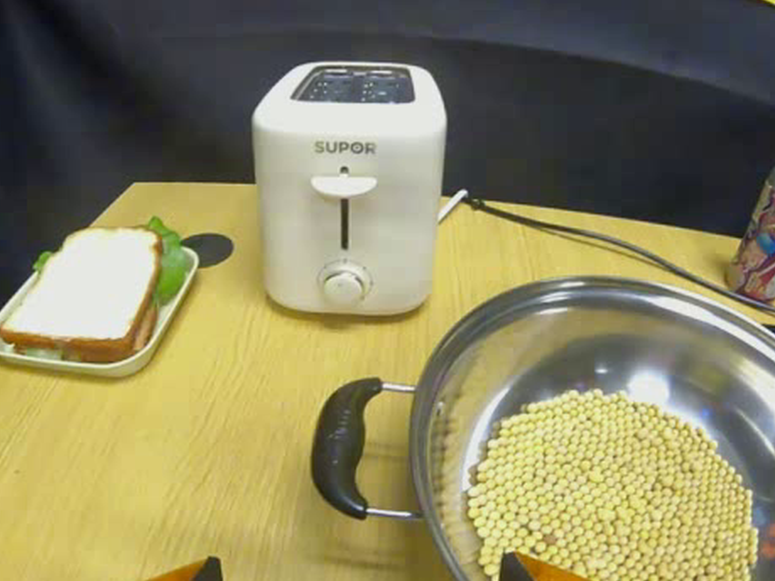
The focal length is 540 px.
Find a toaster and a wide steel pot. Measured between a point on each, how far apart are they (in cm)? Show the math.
Toaster: pixel (352, 117), depth ≈ 29.0 cm
Wide steel pot: pixel (585, 331), depth ≈ 30.6 cm
Offset across the image ≈ 19.9 cm
Depth offset = 30.6 − 29.0 = 1.6 cm
Straight-line distance = √(offset across the image² + depth offset²) = √(19.9² + 1.6²) = 20.0 cm
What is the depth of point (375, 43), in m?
0.508
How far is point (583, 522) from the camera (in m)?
0.256
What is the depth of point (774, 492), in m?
0.251
